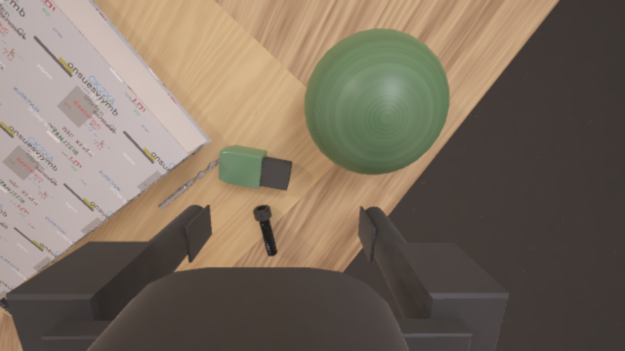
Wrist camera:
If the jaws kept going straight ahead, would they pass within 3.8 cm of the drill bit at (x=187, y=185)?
no
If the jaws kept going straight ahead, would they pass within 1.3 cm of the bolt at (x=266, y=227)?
no
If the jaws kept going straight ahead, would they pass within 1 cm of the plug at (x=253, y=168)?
no
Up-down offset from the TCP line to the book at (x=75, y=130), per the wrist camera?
Jog 5.3 cm up.
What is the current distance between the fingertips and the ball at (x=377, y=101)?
8.9 cm away.
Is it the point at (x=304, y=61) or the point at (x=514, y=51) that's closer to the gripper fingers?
The closer one is the point at (x=304, y=61).
